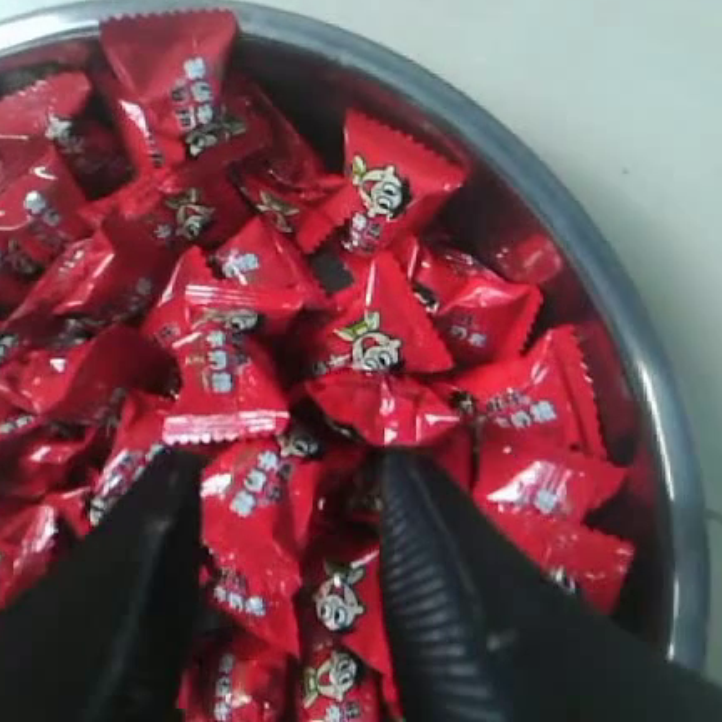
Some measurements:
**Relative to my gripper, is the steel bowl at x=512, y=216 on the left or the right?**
right

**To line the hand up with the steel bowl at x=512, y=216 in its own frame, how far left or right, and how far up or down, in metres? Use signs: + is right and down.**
0.049, -0.023

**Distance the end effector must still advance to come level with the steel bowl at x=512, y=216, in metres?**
0.073

